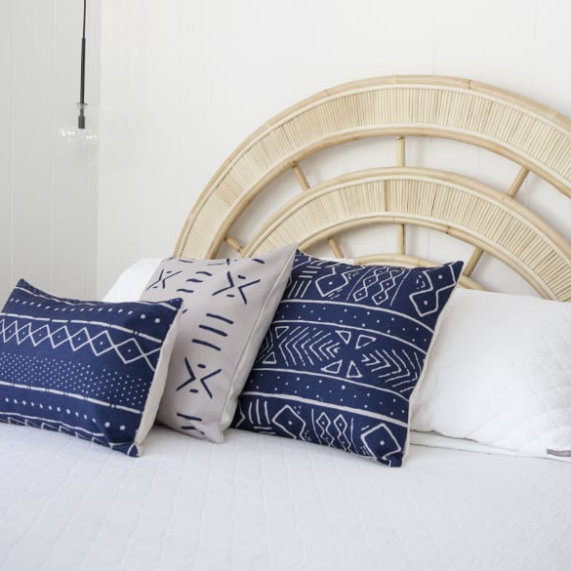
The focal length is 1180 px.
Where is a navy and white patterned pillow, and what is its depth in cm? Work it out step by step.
Pixel: (346, 355)
Endpoints: (281, 435), (449, 264)
Size in pixels = √((449 - 281)² + (435 - 264)²) = 240 px
Physical size ≈ 55.6 cm
Depth = focal length · physical size / size in pixels = 1180 · 55.6 / 240 = 273.4 cm
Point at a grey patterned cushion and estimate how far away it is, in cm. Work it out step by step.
Pixel: (216, 334)
Endpoints: (186, 431), (237, 260)
Size in pixels = √((237 - 186)² + (431 - 260)²) = 178 px
Physical size ≈ 42.3 cm
Depth = focal length · physical size / size in pixels = 1180 · 42.3 / 178 = 280.4 cm
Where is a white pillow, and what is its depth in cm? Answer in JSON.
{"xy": [522, 373], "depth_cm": 274.8}
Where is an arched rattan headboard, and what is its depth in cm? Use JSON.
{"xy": [460, 193], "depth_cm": 334.2}
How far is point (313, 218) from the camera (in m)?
3.62
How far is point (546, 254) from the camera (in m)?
3.21
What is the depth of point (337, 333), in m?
2.73
